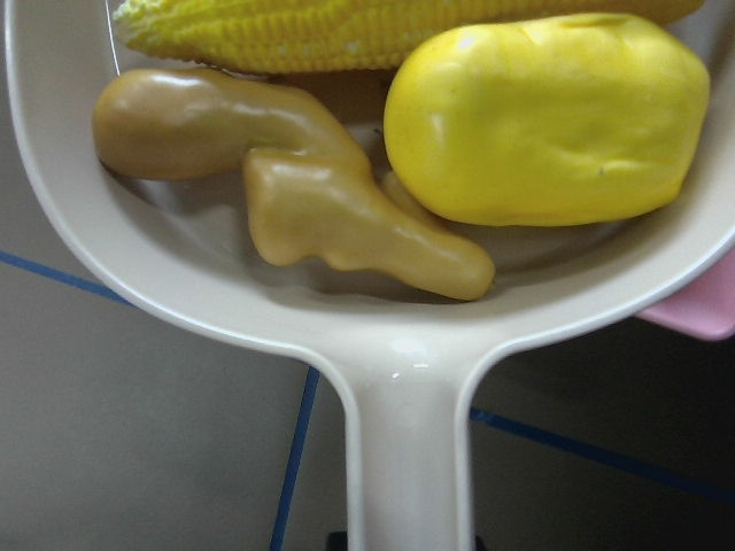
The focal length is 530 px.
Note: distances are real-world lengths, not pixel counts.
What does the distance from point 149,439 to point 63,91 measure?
38.0 cm

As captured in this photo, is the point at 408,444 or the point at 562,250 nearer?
the point at 408,444

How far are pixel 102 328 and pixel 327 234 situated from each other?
39.4 cm

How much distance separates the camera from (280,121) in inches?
6.48

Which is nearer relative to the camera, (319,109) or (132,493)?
(319,109)

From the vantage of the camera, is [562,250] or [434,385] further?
[562,250]

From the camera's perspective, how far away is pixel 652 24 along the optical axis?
0.146m

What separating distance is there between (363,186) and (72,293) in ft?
1.383

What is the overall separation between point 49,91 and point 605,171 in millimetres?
170

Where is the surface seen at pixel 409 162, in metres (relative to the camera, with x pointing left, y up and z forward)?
(-0.012, 0.034, 0.156)

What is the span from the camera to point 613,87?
0.140 m

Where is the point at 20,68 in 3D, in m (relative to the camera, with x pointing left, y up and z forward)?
(0.105, 0.064, 0.161)

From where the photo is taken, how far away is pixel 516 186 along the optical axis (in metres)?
0.152

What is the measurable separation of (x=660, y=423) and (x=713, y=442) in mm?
33

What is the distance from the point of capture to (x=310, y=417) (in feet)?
1.413

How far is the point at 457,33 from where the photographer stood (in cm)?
14.6

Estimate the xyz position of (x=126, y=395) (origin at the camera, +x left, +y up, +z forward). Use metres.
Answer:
(0.217, -0.105, 0.480)

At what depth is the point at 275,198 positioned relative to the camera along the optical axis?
161 mm

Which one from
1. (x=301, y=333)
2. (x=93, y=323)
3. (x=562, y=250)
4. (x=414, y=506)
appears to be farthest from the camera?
(x=93, y=323)

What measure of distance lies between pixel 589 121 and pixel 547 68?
0.061ft

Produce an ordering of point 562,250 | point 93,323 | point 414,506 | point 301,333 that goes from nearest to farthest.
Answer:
point 414,506 → point 301,333 → point 562,250 → point 93,323

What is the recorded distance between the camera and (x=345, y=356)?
0.142 meters

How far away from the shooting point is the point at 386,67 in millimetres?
172
